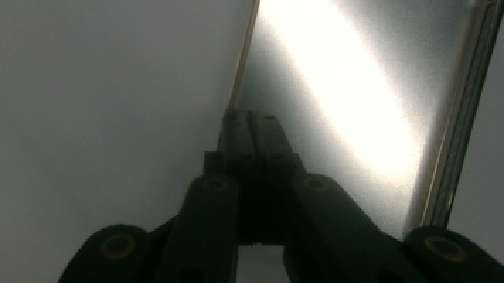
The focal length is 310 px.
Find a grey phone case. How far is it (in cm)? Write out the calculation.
Pixel: (370, 38)
Opposite edges: (248, 34), (477, 96)
Apparent size = √((477 - 248)² + (96 - 34)²) = 237 px
Physical size ≈ 9.2 cm
Distance = focal length · physical size / apparent size = 310 · 9.2 / 237 = 12.0 cm
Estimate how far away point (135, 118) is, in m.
0.120
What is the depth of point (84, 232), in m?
0.126
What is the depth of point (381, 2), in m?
0.118
